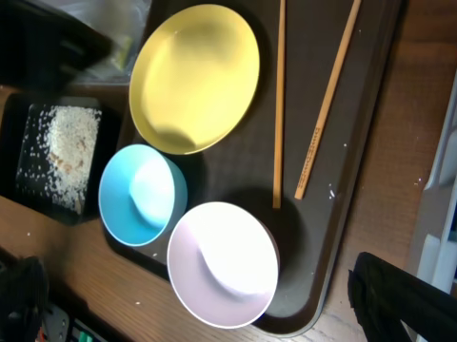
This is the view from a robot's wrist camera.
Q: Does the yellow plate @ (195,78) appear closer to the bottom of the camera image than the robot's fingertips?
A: No.
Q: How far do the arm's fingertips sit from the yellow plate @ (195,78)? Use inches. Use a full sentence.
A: The gap between the jaw tips and the yellow plate @ (195,78) is about 12.8 in.
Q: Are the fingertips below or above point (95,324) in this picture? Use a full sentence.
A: The fingertips appear above point (95,324) in the picture.
